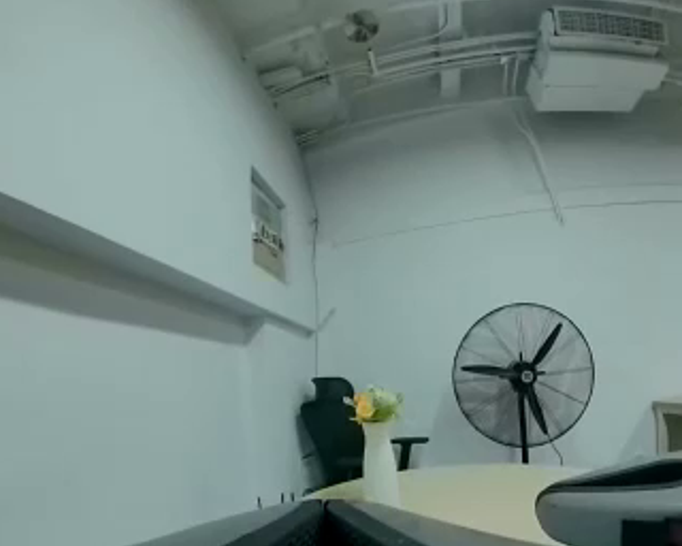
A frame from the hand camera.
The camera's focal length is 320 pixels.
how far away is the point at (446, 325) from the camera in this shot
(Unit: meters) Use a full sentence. The point at (446, 325) appears at a camera distance of 2.13 m.
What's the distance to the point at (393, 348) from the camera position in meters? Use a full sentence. The point at (393, 348) has a depth from the camera of 2.16 m.
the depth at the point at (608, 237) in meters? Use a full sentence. The distance between the camera and the point at (608, 237) comes out to 2.06 m.
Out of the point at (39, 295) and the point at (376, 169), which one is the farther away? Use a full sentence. Seen from the camera, of the point at (39, 295) and the point at (376, 169) the further one is the point at (376, 169).
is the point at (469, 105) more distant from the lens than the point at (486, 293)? yep
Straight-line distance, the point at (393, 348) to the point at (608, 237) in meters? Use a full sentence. The point at (393, 348) and the point at (608, 237) are 1.81 m apart.
